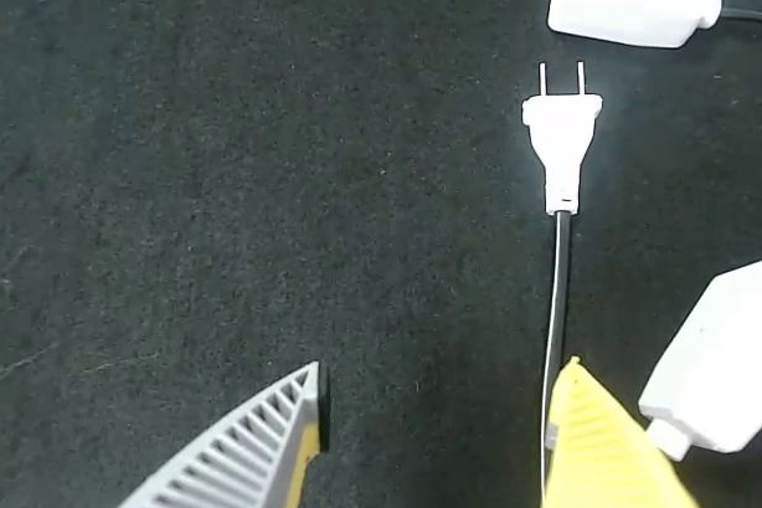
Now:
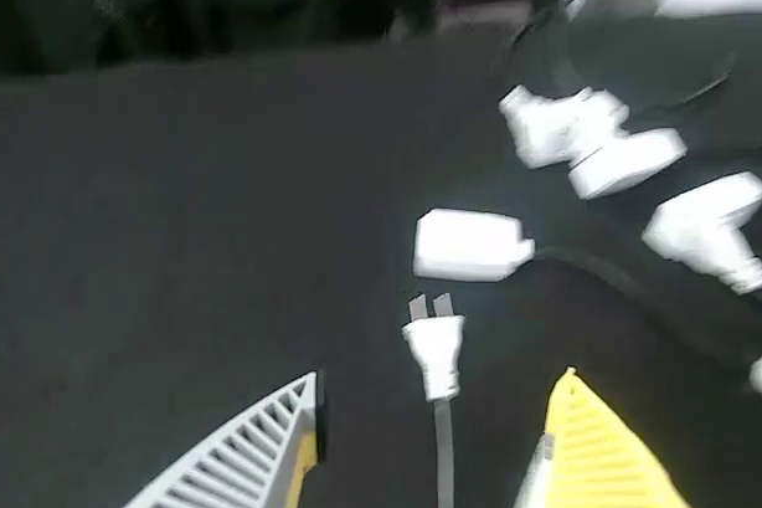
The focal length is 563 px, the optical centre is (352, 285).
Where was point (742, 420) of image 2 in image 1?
out of view
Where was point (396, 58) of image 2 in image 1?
out of view
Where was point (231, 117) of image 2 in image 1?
out of view
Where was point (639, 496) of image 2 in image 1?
on the gripper
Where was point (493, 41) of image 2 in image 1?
out of view
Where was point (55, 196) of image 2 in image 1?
out of view
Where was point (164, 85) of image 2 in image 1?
out of view
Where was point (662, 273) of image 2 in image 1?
out of view
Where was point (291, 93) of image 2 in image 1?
out of view
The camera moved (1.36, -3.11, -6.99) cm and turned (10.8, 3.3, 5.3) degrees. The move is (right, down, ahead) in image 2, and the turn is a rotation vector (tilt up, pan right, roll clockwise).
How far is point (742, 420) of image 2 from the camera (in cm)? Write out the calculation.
Same point in image 1: out of view, so can't triangulate
Estimated depth ~ 24.3 cm
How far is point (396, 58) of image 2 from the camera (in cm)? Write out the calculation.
Same point in image 1: out of view, so can't triangulate
Estimated depth ~ 36.7 cm
